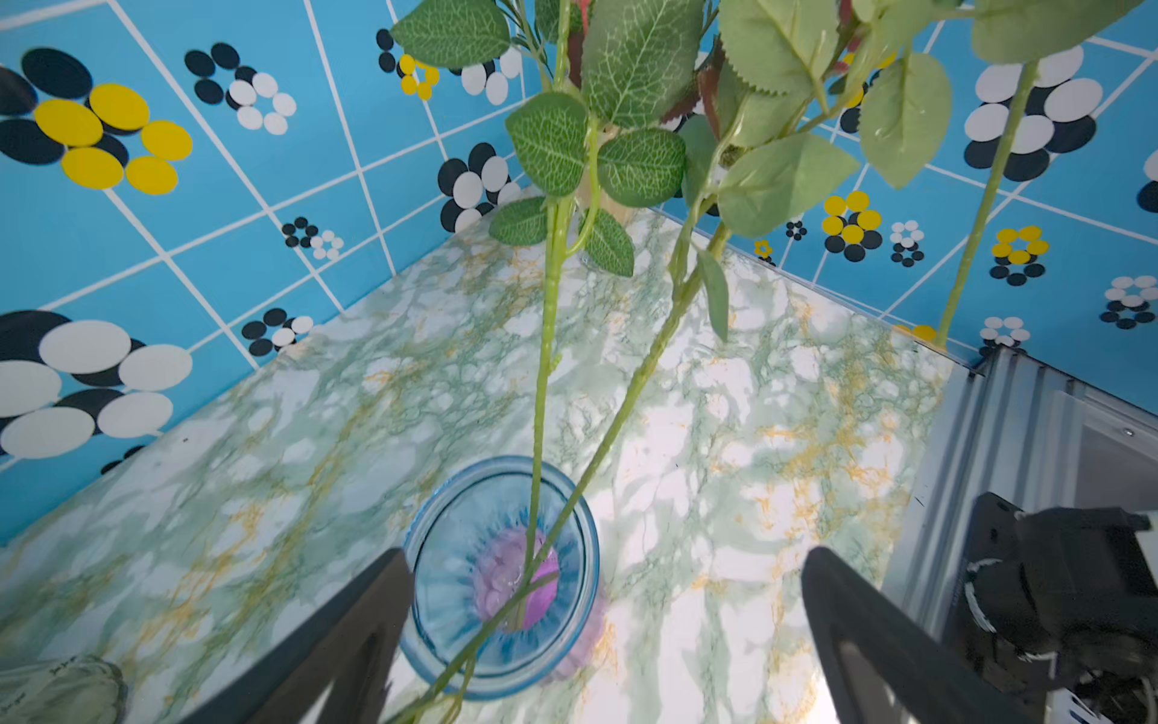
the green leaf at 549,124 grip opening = 2.5 centimeters
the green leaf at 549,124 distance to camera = 13.1 centimeters
